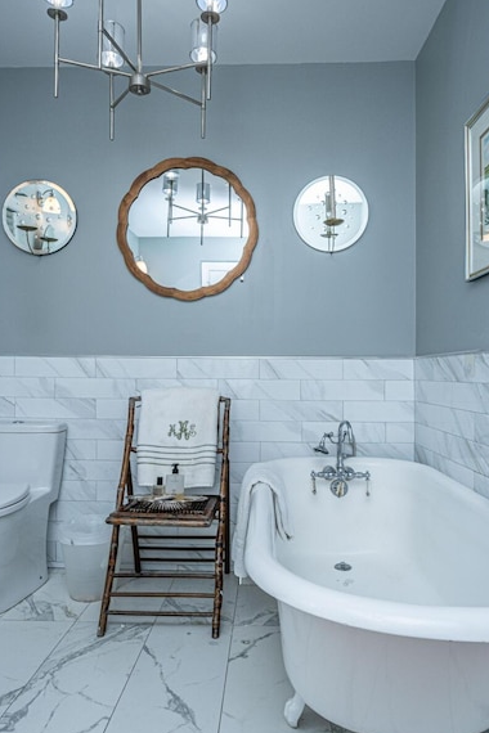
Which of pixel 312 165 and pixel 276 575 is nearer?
pixel 276 575

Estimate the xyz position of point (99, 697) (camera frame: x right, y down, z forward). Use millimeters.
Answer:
(-443, 1019, 1663)

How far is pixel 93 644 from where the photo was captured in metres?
2.00

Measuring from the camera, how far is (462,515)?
1.75 metres

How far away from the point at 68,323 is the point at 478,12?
214 centimetres

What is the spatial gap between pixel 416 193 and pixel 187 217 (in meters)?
1.12

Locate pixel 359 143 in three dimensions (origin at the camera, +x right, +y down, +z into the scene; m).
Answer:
(0.57, -1.09, 2.70)

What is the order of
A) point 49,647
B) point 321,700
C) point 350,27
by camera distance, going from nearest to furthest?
point 321,700, point 49,647, point 350,27

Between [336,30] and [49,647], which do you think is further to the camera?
[336,30]

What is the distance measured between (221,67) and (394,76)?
85 cm

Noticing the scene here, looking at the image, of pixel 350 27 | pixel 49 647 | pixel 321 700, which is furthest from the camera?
pixel 350 27

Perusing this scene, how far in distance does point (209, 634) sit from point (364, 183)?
7.06 feet

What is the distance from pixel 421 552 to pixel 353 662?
3.40 feet

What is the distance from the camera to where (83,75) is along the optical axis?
275cm

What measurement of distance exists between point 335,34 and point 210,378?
1.67 m

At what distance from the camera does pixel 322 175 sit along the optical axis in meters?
2.70

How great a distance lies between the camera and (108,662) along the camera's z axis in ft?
6.14

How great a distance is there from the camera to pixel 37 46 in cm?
261

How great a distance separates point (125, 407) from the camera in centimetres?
272

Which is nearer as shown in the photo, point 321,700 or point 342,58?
point 321,700

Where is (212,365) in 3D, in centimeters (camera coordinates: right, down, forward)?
(-15, 0, 271)

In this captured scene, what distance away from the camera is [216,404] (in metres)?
2.51

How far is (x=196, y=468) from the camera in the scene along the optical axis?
2454mm
